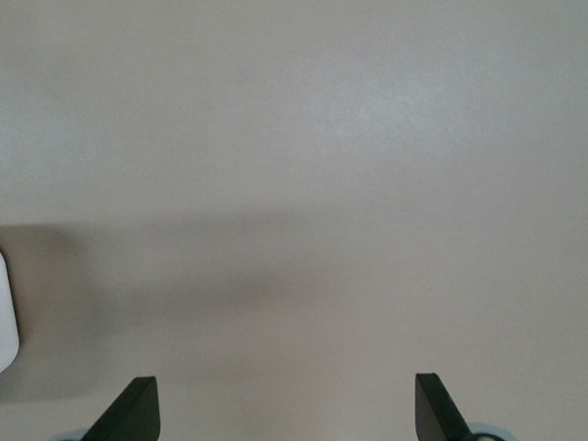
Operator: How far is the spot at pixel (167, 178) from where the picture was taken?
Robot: I'd say 59.0 cm.
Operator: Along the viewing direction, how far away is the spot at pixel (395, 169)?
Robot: That's 57.0 cm.
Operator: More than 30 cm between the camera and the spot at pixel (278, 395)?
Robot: Yep.
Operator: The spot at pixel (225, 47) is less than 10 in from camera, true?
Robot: Nope.
